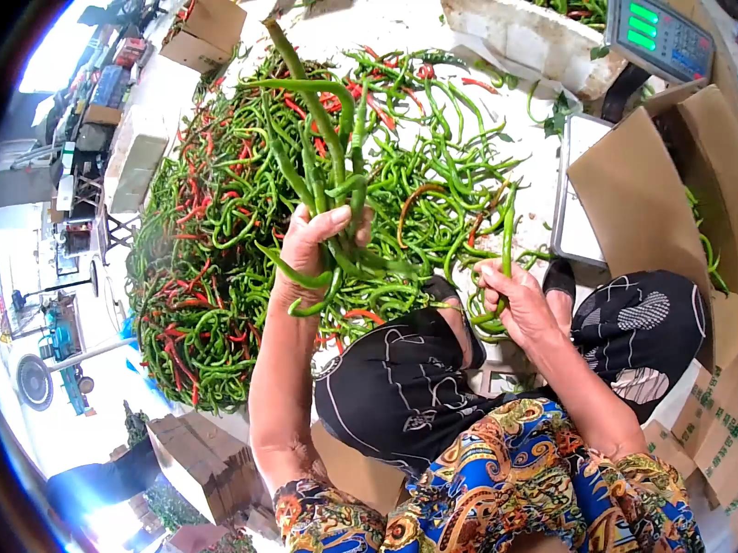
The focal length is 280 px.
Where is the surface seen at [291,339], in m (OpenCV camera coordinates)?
(-0.087, 0.069, 0.301)

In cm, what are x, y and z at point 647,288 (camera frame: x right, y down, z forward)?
(31.0, 1.3, 20.1)

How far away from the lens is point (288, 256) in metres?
0.285

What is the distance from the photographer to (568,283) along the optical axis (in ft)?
1.657

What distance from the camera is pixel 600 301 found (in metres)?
0.334

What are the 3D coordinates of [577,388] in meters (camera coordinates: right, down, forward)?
(0.252, 0.140, 0.257)

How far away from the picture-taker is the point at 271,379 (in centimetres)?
29.0

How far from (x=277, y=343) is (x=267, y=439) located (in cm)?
12.1

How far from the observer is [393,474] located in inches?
20.57

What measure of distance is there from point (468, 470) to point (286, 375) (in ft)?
0.747

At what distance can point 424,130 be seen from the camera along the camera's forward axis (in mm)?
615

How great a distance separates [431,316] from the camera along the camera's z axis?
51.0cm

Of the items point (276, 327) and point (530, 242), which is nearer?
point (276, 327)

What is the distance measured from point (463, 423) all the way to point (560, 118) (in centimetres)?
62.1

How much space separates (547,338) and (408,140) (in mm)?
560

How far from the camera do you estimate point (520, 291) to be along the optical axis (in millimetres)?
294

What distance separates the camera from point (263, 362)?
29.7cm

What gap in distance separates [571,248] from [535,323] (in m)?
0.292

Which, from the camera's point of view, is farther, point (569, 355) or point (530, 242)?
point (530, 242)

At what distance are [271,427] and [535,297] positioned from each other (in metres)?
0.345
